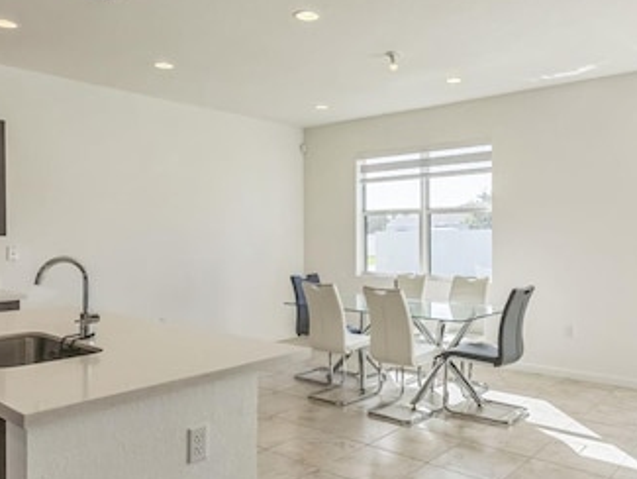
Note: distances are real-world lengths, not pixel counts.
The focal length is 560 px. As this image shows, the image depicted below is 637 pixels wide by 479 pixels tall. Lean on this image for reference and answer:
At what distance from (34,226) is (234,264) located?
2.17 meters

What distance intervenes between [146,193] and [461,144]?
3232mm

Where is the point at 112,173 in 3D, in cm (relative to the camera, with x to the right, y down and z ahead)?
(-188, -61, 540)

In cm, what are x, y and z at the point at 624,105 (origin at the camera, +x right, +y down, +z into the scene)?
(265, -116, 465)

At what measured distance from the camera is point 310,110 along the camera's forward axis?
20.6 feet

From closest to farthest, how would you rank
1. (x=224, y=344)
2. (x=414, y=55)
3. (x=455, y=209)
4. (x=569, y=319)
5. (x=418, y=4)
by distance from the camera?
(x=224, y=344)
(x=418, y=4)
(x=414, y=55)
(x=569, y=319)
(x=455, y=209)

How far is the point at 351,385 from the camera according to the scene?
16.3ft

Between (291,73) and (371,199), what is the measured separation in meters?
2.40

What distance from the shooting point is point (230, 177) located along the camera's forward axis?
646 centimetres

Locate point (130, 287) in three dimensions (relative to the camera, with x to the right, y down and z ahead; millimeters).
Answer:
(-1765, 454, 5550)

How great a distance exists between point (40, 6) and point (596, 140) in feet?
14.3

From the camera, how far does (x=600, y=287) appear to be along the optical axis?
4.82 m

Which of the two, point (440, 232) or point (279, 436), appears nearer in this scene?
point (279, 436)

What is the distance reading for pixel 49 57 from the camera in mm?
4463

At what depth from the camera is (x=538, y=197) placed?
521 cm

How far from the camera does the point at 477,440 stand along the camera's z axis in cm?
362

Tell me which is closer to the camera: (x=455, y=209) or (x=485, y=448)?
(x=485, y=448)

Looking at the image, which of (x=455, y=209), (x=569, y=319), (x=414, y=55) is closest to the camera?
(x=414, y=55)

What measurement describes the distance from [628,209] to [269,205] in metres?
3.97

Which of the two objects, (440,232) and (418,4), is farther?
(440,232)

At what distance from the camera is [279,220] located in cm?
707

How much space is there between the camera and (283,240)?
713 cm

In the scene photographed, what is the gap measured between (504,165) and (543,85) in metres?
0.84
